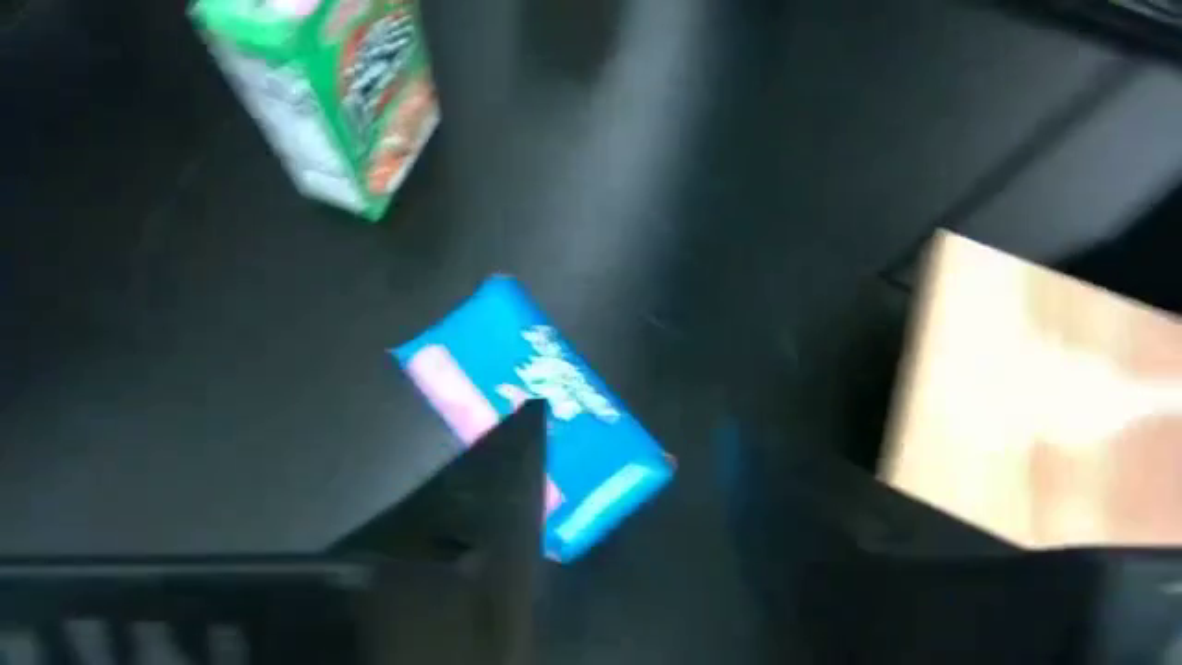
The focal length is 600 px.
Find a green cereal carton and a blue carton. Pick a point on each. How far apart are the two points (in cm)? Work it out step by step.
Green cereal carton: at (322, 58), depth ≈ 22.7 cm
Blue carton: at (490, 359), depth ≈ 16.5 cm
Difference across the image ≈ 13.4 cm
Depth difference = 22.7 - 16.5 = 6.2 cm
Distance = sqrt(difference across the image^2 + depth difference^2) = sqrt(13.4^2 + 6.2^2) = 14.8 cm
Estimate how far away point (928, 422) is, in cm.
26.0
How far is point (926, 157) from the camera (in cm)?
37.3
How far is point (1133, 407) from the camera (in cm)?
26.9
